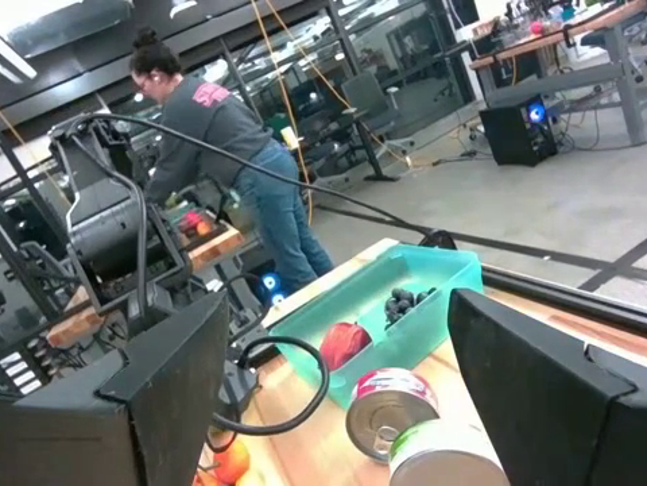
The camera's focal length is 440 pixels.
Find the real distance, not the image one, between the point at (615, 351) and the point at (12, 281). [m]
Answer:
Approximately 2.02 metres.
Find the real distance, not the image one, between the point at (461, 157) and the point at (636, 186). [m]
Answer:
Approximately 1.97 metres.
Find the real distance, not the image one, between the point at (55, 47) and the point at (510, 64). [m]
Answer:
Approximately 4.37 metres.
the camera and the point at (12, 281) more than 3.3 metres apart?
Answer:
nope
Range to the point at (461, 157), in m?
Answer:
I'd estimate 4.27 metres.
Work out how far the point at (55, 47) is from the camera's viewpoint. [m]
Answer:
Looks like 4.38 metres.
